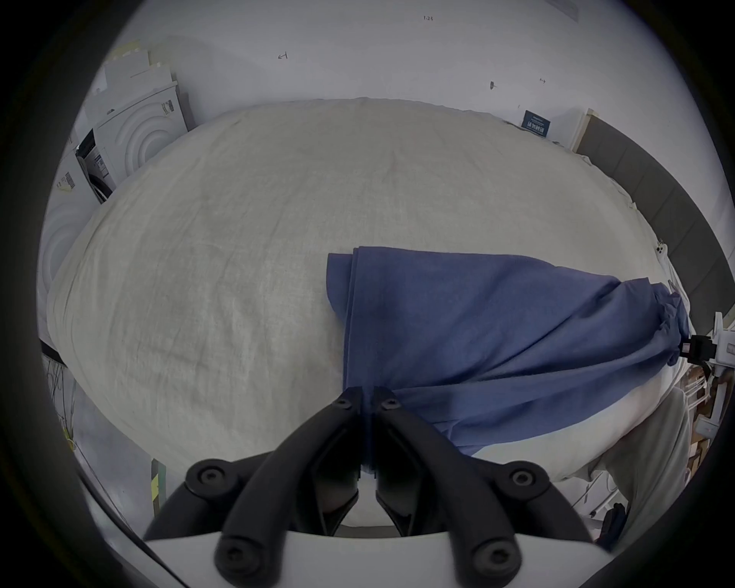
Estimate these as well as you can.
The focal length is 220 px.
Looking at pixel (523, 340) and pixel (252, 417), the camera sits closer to pixel (252, 417).
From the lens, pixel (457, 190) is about 231mm away.
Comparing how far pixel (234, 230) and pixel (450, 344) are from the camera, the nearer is pixel (450, 344).
